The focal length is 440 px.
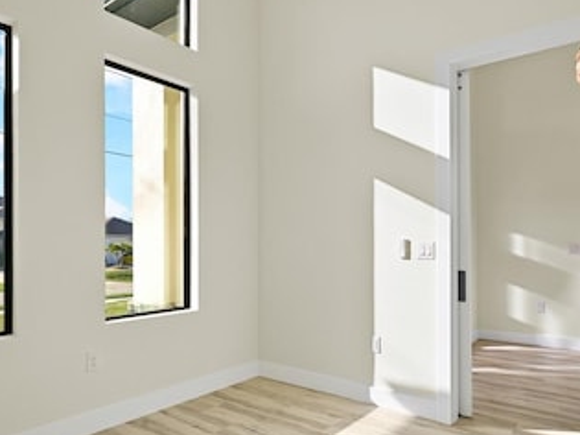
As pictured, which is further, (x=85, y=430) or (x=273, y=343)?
(x=273, y=343)

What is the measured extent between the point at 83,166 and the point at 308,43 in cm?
201

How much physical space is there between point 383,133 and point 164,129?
1695mm

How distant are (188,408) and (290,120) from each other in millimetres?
2436

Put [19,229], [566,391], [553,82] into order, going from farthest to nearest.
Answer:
[553,82]
[566,391]
[19,229]

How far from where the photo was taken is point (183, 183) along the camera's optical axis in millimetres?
3738

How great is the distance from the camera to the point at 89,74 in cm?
308

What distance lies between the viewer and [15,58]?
2802 millimetres

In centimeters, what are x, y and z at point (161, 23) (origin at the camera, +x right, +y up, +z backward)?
(-93, 145, -364)

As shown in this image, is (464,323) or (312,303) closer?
(464,323)

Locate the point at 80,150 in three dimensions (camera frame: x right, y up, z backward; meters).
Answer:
(-1.27, 0.40, -3.01)

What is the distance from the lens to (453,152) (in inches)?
114

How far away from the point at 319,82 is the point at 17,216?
2309 millimetres

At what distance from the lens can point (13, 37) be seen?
2837 millimetres

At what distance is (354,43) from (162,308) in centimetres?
253

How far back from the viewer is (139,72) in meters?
3.44

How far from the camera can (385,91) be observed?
3258 millimetres

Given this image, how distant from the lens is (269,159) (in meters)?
4.07

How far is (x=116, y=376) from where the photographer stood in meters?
3.07

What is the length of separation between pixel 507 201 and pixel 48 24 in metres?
4.89

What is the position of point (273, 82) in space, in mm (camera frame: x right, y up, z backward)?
(-99, 1175, -4077)

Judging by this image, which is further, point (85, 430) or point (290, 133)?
point (290, 133)

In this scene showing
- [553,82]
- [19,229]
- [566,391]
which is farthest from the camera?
[553,82]
